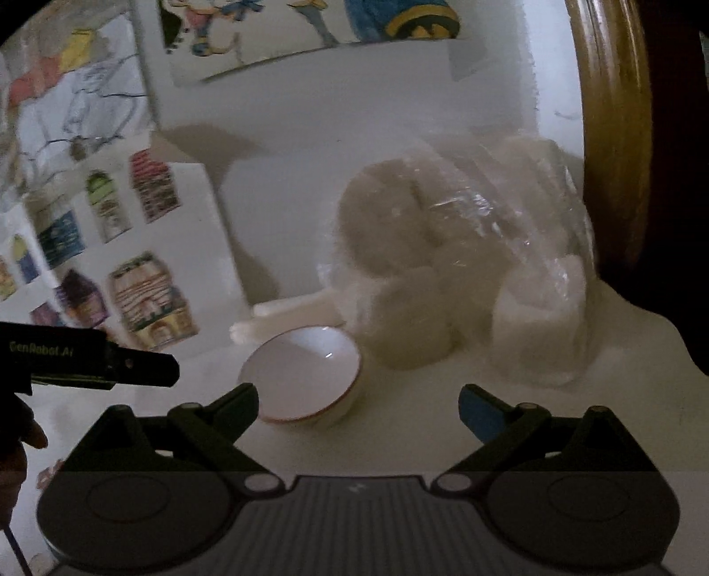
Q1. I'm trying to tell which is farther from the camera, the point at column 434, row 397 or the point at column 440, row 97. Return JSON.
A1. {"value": "point at column 440, row 97"}

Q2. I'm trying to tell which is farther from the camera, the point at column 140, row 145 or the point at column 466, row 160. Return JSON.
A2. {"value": "point at column 140, row 145"}

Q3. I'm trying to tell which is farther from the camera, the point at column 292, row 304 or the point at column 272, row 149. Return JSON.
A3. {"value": "point at column 292, row 304"}

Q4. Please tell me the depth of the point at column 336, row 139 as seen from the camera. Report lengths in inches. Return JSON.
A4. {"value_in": 9.8}

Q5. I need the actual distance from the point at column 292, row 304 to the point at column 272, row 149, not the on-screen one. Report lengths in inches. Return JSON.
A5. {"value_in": 5.4}

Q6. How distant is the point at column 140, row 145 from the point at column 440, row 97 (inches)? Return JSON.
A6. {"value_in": 10.3}

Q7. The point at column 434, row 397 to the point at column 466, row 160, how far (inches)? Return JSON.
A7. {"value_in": 6.0}

